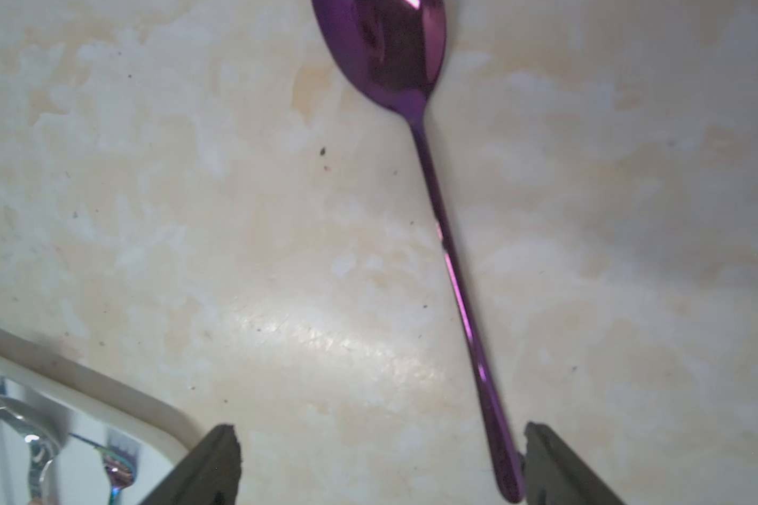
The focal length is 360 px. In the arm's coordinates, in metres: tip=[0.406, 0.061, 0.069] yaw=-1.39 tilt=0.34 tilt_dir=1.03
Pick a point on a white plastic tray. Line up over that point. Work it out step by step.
White plastic tray: at (77, 479)
Spot straight below the gripper: (434, 316)
Offset right in the image ≈ -0.235 m
Offset up in the image ≈ -0.147 m
Image right, in the arm's axes = (cos(yaw), sin(yaw)) = (cos(-1.39), sin(-1.39)) = (0.180, -0.984)
Image up, in the arm's axes = (-sin(yaw), cos(yaw)) = (0.984, 0.180)
Move = offset right × image right + offset up × image up = -0.235 × (0.180, -0.984) + (-0.147) × (0.984, 0.180) = (-0.187, 0.205) m
Target = tip + move = (0.406, 0.061) + (-0.187, 0.205) = (0.219, 0.266) m
Distance to move = √((-0.187)² + 0.205²) = 0.277 m
Lined up to begin with (within 0.02 m)? 0.277 ≥ 0.02, so no
